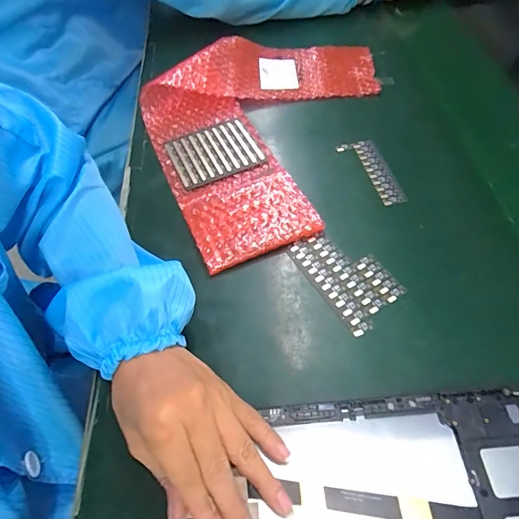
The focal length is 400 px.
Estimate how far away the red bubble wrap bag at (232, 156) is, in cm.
47.8
